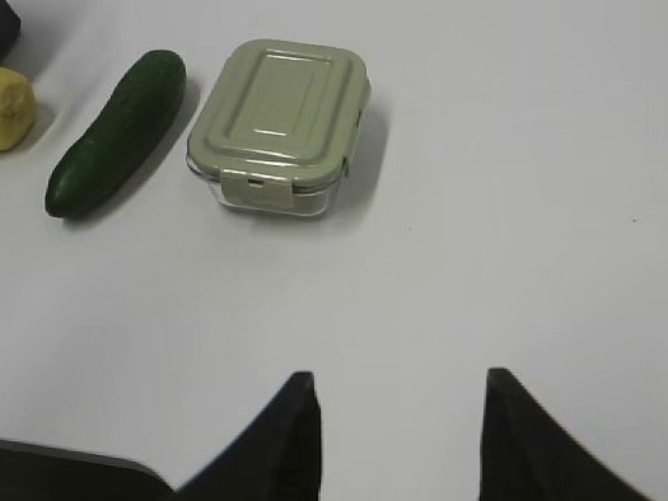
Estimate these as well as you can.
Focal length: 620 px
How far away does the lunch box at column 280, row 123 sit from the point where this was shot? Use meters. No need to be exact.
Approx. 0.42 meters.
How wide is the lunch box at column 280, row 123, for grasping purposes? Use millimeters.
Approx. 106 millimeters.
